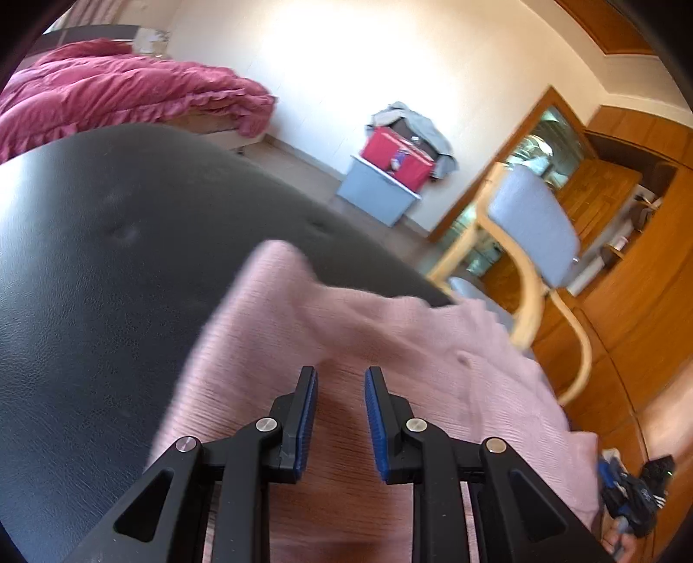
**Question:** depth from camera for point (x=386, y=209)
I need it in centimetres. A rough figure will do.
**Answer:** About 185 centimetres from the camera.

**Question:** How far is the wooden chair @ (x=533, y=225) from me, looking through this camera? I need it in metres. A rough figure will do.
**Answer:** 0.60 metres from the camera.

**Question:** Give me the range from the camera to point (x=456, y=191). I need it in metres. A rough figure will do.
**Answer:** Roughly 1.99 metres from the viewpoint.

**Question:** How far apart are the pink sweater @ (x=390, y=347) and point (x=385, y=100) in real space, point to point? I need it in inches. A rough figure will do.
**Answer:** I get 85 inches.

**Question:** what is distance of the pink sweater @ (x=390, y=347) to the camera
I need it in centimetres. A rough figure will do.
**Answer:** Estimated at 17 centimetres.

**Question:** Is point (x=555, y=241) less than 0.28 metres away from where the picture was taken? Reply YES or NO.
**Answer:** NO

